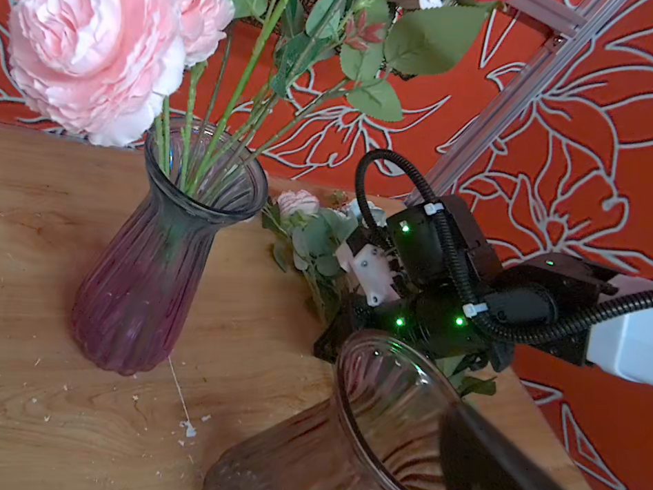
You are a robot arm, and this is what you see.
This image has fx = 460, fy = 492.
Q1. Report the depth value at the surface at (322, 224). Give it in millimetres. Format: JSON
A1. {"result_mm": 693}

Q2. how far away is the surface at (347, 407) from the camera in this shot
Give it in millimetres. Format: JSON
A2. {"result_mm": 281}

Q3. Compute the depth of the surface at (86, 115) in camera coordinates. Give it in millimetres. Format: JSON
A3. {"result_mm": 154}

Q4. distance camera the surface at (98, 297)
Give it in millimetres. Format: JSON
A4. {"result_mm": 376}

